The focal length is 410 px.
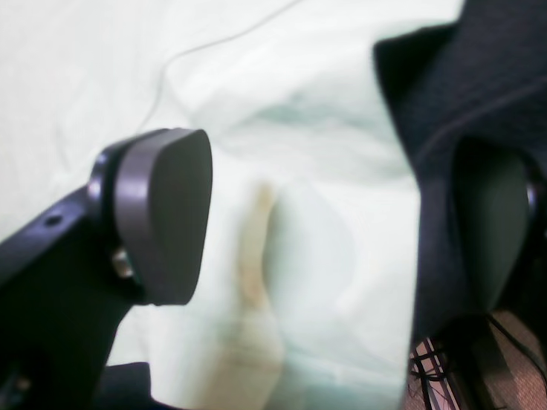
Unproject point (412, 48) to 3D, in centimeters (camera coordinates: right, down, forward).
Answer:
(4.1, -4.6, 11.4)

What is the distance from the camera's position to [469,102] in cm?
10.8

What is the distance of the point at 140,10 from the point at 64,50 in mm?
61

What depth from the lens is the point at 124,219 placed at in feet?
0.241

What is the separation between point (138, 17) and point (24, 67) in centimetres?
9.9

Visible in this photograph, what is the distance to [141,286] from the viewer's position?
0.083 meters

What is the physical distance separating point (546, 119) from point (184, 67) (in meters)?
0.136

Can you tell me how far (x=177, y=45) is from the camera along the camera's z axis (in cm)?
17.7

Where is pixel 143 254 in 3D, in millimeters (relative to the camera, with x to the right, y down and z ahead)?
(-23, 9, 77)

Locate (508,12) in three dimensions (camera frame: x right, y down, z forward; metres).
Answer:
(0.063, -0.052, 0.100)

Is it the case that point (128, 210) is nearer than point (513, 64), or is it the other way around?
point (128, 210)

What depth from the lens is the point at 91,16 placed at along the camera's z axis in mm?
212

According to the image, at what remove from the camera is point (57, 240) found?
6.8 cm

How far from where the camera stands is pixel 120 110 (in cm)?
20.1

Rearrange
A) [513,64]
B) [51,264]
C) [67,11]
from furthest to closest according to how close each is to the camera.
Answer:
[67,11], [513,64], [51,264]

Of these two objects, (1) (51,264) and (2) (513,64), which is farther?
(2) (513,64)

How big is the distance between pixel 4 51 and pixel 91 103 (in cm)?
9.5

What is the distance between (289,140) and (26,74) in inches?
7.66

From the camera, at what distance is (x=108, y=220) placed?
0.074 metres

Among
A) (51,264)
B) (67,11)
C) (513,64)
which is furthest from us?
(67,11)

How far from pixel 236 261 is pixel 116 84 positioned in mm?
111

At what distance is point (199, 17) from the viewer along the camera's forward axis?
170 mm
